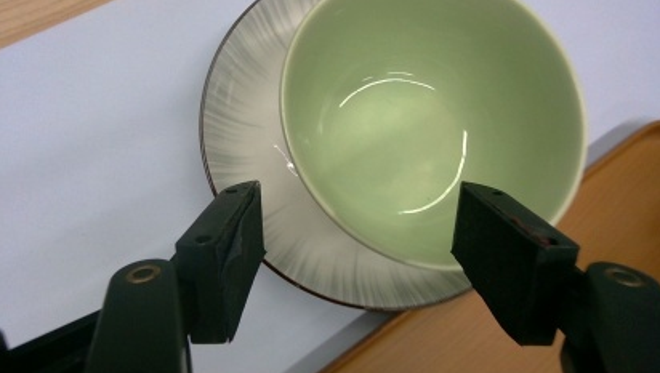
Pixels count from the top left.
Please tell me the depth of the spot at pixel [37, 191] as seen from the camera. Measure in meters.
around 0.176 meters
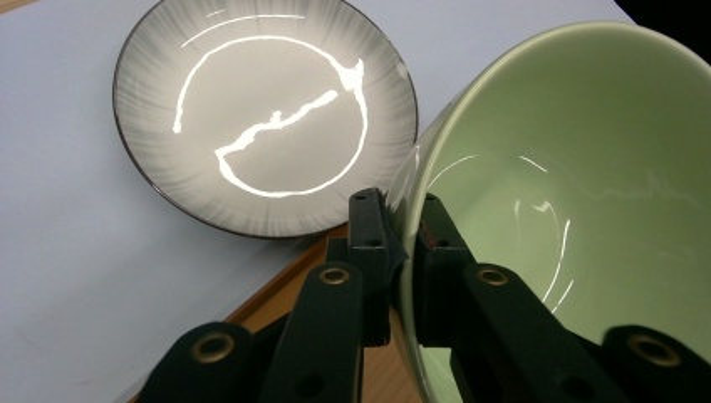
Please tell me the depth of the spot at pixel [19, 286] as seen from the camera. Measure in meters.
around 0.189 meters
